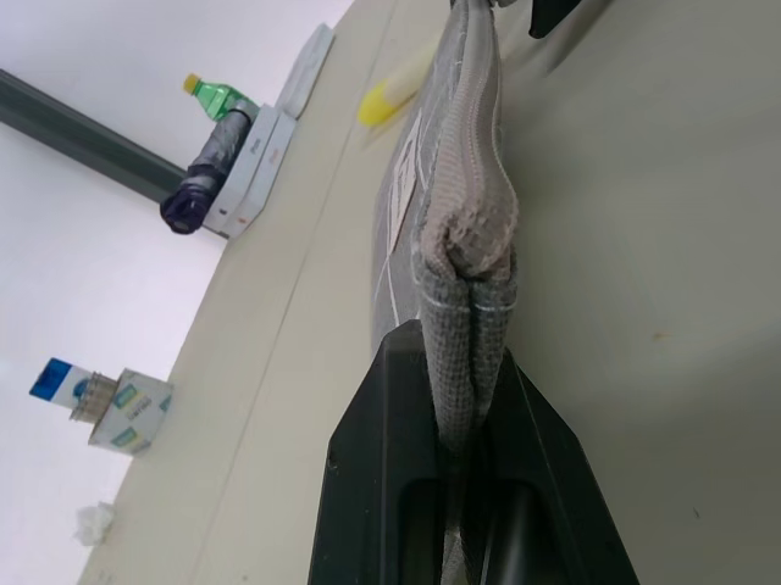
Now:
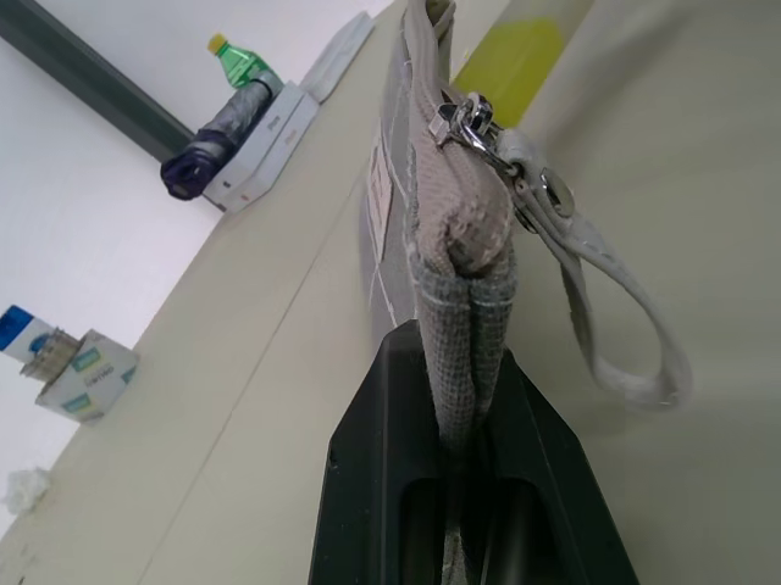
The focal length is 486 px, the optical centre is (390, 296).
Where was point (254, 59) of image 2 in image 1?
[228, 90]
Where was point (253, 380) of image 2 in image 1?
[273, 380]
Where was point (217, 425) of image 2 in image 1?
[249, 425]
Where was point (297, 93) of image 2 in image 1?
[273, 114]
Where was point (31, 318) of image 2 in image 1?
[69, 367]
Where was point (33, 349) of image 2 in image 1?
[76, 394]
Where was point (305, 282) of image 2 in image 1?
[305, 284]
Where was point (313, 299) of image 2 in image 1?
[313, 297]
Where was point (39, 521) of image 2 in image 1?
[111, 548]
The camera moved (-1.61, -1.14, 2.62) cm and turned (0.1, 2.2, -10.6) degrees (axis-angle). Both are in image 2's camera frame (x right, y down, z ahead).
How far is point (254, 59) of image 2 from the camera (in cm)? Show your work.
In image 1: (228, 90)
Lens distortion: small
Without the rotation = (228, 90) rotated by (-0.1, -2.2, 10.6) degrees = (249, 60)
Disparity in x = 249 - 254 = -5 px, too small to triangulate
Depth by eye ~ 68.3 cm
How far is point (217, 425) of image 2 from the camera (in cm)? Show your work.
In image 1: (249, 425)
Lens distortion: small
Without the rotation = (249, 425) rotated by (-0.1, -2.2, 10.6) degrees = (207, 397)
Disparity in y = 397 - 425 = -28 px
Pixels from centre = 397 - 296 = 101 px
Depth = (focal length * move down - pixels from centre * move ahead) / disparity = (486 * (-1.14) - 101 * 2.62) / (-28) = (-554.04 - 264.62) / (-28) = -818.66 / (-28) = 29.2 cm
